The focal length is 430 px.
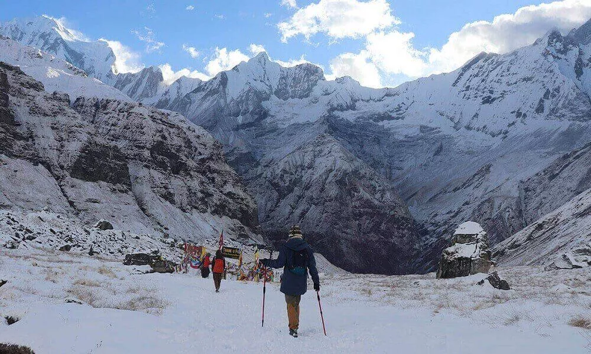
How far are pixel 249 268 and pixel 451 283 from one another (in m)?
31.6

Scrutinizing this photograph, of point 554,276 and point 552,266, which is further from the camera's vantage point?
point 552,266

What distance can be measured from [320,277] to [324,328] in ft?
135

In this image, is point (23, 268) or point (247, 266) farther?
point (247, 266)

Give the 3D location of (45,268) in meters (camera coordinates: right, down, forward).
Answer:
(-10.57, 3.88, 18.06)

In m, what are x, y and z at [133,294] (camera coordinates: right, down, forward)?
(-5.18, 3.76, 13.65)

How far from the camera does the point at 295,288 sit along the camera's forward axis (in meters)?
10.2

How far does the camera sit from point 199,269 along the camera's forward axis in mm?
34500

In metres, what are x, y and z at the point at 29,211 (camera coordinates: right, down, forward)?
(-48.39, 6.28, 77.75)

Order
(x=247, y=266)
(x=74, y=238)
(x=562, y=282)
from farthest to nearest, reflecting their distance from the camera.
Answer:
(x=247, y=266), (x=74, y=238), (x=562, y=282)

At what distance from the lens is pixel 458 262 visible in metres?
35.6

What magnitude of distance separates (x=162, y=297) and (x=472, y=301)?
10.6 m

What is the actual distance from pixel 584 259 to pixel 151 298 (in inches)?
1826

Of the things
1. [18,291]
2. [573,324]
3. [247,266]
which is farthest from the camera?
[247,266]

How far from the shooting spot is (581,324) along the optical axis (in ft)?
27.6

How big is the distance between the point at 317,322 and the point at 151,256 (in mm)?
23633

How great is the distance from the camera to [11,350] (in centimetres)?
559

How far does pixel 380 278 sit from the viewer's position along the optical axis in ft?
139

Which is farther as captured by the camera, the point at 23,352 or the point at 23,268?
the point at 23,268

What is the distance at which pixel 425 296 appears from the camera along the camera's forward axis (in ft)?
58.9

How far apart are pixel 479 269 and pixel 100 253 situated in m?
41.0

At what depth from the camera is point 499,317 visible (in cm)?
1048

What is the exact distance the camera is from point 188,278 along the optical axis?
82.9 feet
